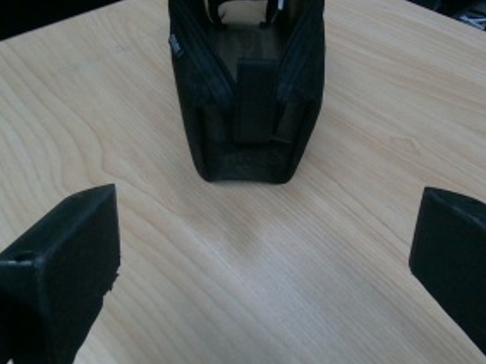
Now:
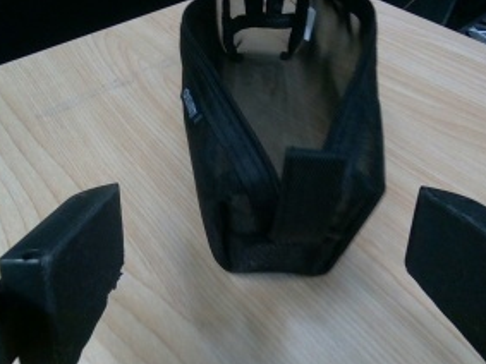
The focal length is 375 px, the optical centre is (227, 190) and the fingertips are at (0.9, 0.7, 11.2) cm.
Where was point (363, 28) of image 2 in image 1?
out of view
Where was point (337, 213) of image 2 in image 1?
[285, 119]
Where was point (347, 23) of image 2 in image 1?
out of view
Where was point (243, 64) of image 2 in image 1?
[226, 32]
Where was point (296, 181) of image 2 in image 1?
[245, 81]
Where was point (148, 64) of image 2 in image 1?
[145, 33]
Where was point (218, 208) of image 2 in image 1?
[196, 114]
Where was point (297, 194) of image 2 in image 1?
[247, 93]
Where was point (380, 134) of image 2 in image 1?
[320, 62]
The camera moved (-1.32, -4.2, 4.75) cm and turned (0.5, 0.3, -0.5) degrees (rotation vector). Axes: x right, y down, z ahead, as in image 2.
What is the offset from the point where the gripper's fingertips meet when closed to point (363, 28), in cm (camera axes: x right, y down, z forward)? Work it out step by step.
Match in image 1: out of view, so can't triangulate
Depth by eye ≈ 18.9 cm
Right of the camera = (x - centre x) · depth / focal length = (363 - 227) · 18.9 / 375 = 6.9 cm
Down from the camera = (y - centre y) · depth / focal length = (28 - 190) · 18.9 / 375 = -8.2 cm
From the fingertips = (right, down, depth) - fingertips = (6.9, -8.2, 18.9) - (0.9, 0.7, 11.2) = (6.0, -8.9, 7.7) cm
Would closing now pinch that exact spot? no
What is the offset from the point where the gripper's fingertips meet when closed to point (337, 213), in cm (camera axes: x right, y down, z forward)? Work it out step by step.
Match in image 1: (285, 119)
Lens distortion: small
Corrected for the turn = (285, 119) rotated by (-0.5, -0.3, 0.5) degrees = (284, 123)
Shift in y = 123 - 213 = -90 px
Pixels from centre = 123 - 190 = -67 px
Depth = (focal length · move down - pixels from centre · move ahead) / shift = (375 · (-4.2) - (-67) · 4.75) / (-90) = (-1575 - (-318.25)) / (-90) = -1256.75 / (-90) = 14.0 cm
Right of the camera = (x - centre x) · depth / focal length = (337 - 227) · 14.0 / 375 = 4.1 cm
Down from the camera = (y - centre y) · depth / focal length = (213 - 190) · 14.0 / 375 = 0.9 cm
From the fingertips = (right, down, depth) - fingertips = (4.1, 0.9, 14.0) - (0.9, 0.7, 11.2) = (3.2, 0.2, 2.8) cm
Would closing now pinch that exact spot? no
